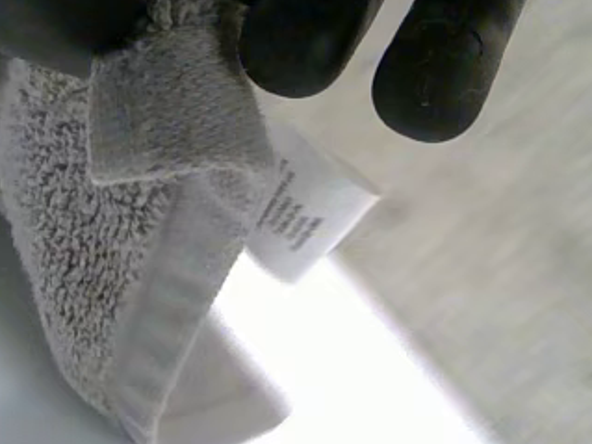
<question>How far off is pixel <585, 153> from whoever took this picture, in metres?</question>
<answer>0.619 m</answer>
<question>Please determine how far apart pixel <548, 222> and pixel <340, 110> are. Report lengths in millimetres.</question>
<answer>205 mm</answer>
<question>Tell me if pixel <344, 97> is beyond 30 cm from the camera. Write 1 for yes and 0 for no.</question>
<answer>1</answer>
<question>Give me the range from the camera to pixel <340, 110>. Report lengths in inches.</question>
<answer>27.6 in</answer>
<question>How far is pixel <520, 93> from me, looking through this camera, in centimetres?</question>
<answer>63.3 cm</answer>
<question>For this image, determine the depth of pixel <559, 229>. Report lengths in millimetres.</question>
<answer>636 mm</answer>
